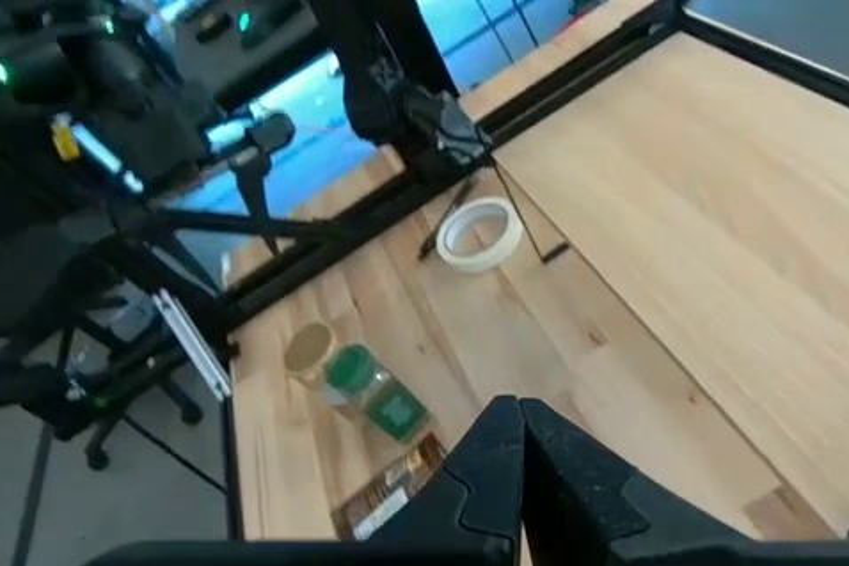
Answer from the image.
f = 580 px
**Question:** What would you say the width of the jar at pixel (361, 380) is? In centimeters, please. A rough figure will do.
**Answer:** 4 cm

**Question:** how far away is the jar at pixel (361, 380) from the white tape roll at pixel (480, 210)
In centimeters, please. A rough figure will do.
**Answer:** 30 cm

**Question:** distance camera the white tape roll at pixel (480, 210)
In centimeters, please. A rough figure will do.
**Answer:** 70 cm

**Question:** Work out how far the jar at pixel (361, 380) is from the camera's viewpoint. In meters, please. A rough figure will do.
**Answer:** 0.48 m

